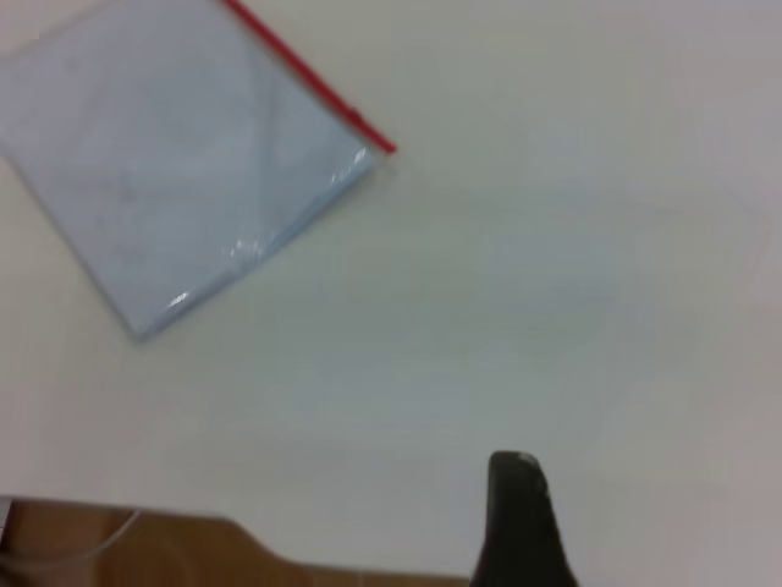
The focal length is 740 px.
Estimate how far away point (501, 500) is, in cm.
10.4
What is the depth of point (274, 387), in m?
0.51
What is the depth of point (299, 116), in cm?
59.7
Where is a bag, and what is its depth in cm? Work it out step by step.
Location: (183, 160)
Edges: (50, 217), (288, 46)
Apparent size = sqrt((288 - 50)**2 + (217 - 46)**2) = 293 px
Real size ~ 23.5 cm
Depth = focal length * real size / apparent size = 740 * 23.5 / 293 = 59.4 cm
